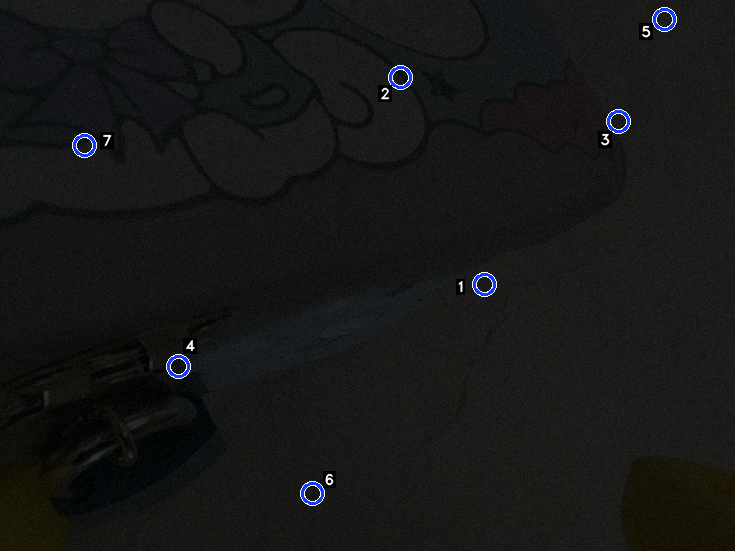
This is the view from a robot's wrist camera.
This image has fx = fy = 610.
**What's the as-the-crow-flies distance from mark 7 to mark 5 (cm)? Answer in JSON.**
{"result_cm": 40.7}

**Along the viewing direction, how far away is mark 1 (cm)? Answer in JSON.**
{"result_cm": 18.2}

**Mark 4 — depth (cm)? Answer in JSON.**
{"result_cm": 8.5}

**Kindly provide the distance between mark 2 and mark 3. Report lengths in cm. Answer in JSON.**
{"result_cm": 23.1}

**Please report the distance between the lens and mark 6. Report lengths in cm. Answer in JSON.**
{"result_cm": 12.7}

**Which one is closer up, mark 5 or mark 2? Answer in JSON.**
{"result": "mark 2"}

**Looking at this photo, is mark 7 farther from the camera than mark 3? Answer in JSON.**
{"result": false}

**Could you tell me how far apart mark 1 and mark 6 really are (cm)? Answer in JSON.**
{"result_cm": 8.4}

